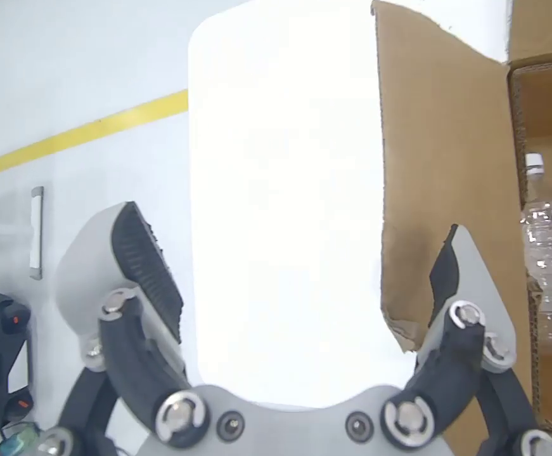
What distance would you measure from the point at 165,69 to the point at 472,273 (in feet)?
4.851

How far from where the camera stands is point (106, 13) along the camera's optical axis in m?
1.423

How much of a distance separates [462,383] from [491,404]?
0.018 meters

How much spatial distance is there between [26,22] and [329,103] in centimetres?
231.0

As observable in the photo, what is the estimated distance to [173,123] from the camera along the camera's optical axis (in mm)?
1264

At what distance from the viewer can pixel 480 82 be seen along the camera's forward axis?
0.164 m

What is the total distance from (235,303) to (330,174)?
207 mm

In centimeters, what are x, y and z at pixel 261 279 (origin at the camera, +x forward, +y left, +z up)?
(38.8, 1.8, -6.5)

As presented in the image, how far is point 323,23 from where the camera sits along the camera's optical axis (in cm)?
33.5

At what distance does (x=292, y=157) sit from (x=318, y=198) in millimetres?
60

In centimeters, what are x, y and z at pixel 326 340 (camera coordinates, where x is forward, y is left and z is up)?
(35.2, -5.8, -13.1)

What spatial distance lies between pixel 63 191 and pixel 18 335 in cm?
73.0

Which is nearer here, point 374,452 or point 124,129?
point 374,452

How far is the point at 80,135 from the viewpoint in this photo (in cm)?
148.5

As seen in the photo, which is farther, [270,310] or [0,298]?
[0,298]

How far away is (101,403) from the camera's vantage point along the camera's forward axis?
8.0 centimetres

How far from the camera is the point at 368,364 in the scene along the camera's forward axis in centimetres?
33.0

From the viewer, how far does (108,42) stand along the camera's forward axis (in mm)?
1414

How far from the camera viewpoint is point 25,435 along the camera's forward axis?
1459mm

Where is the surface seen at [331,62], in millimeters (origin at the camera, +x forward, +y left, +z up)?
(334, -64, 190)

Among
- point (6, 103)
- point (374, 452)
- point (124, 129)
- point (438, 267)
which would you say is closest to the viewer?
point (374, 452)

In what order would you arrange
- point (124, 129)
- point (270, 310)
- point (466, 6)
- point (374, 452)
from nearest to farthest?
point (374, 452)
point (466, 6)
point (270, 310)
point (124, 129)
